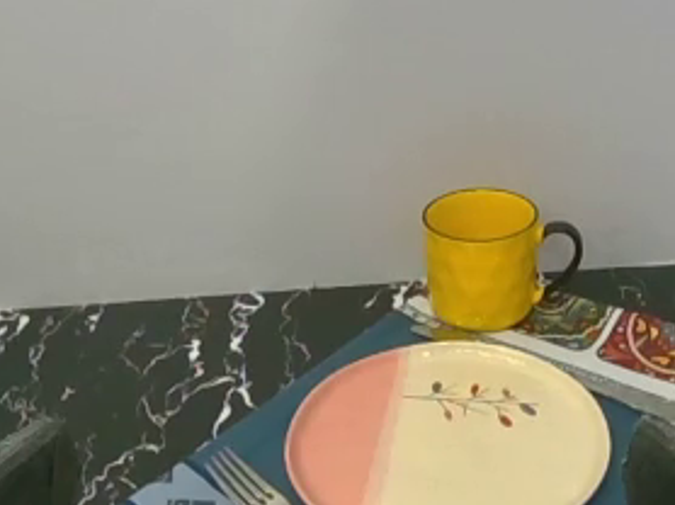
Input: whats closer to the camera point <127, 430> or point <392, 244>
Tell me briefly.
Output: Point <127, 430>.
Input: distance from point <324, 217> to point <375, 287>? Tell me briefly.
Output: Somewhere around 3.0 inches.
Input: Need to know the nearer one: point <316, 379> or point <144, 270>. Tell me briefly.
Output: Point <316, 379>, I think.
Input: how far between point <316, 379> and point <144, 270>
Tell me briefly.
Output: 8.4 inches or so.
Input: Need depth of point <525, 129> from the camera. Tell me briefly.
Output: Maybe 29.9 inches.
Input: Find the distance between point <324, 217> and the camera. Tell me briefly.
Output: I'd estimate 31.5 inches.
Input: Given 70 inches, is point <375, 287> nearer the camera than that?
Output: yes
